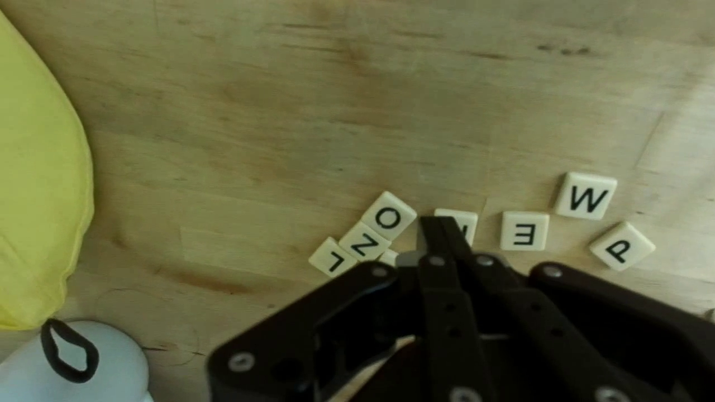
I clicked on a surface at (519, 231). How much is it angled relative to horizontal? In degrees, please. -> About 2 degrees.
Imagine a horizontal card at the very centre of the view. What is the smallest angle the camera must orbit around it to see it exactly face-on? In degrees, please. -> About 32 degrees.
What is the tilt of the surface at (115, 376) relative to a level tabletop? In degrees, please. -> About 82 degrees.
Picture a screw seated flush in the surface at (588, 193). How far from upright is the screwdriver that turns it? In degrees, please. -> About 1 degree.
